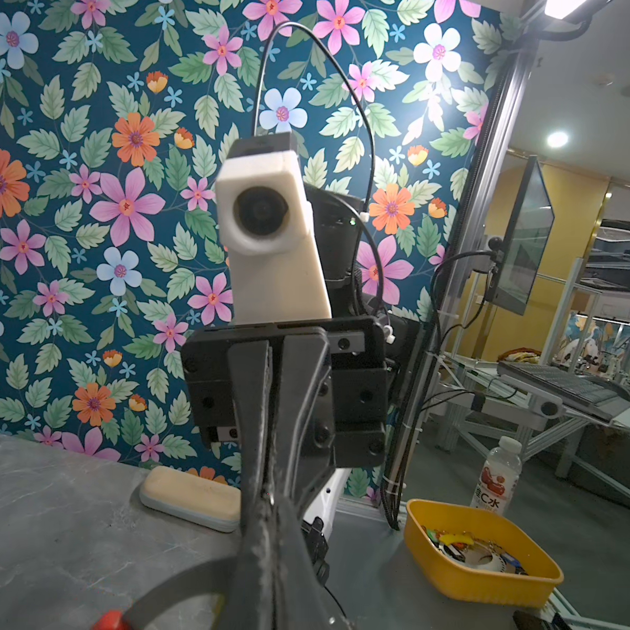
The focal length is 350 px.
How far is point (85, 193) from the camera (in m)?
0.68
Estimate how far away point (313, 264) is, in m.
0.18
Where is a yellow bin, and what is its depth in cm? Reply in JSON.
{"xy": [461, 583], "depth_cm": 55.0}
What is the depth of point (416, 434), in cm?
71.0
